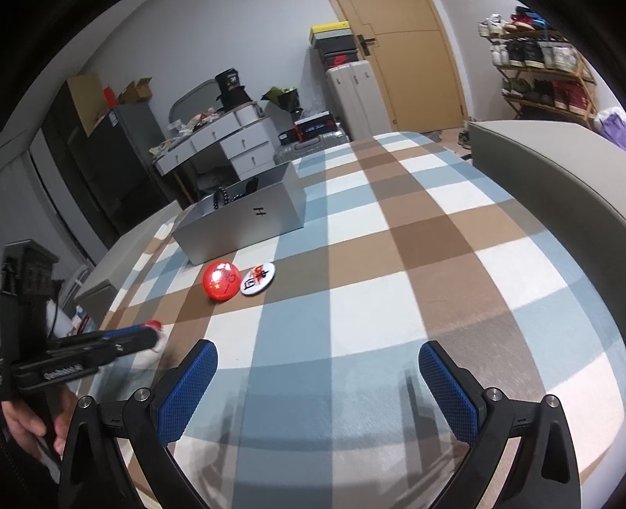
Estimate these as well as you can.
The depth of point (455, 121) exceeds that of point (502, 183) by 1418 millimetres.
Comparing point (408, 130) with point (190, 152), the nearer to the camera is point (190, 152).
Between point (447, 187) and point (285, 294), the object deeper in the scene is point (447, 187).
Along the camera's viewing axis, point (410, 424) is 104 millimetres out.
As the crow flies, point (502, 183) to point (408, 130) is 1998 millimetres.
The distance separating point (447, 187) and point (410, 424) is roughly 260 millimetres.
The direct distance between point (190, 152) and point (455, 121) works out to 2302 millimetres.
